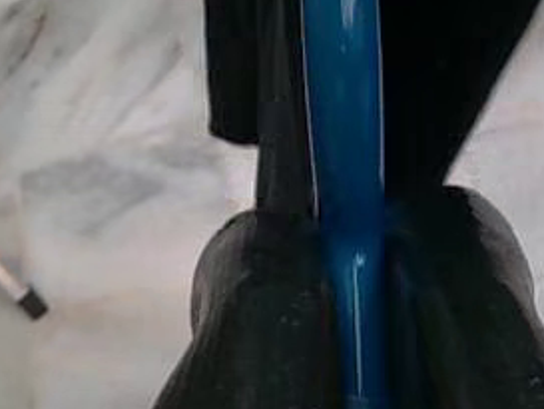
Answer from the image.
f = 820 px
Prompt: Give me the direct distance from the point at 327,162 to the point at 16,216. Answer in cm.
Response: Straight-line distance, the point at 327,162 to the point at 16,216: 94.1 centimeters.

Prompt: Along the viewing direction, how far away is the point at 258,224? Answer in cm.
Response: The camera sees the point at 258,224 at a depth of 8.9 centimeters.

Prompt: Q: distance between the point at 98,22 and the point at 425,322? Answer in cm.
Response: The segment joining the point at 98,22 and the point at 425,322 has a length of 110.4 centimeters.

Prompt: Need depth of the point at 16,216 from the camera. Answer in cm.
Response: Seen from the camera, the point at 16,216 lies at a depth of 98.4 centimeters.

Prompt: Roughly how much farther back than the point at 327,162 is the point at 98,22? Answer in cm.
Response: Compared with the point at 327,162, the point at 98,22 is farther from the lens by 101.6 centimeters.

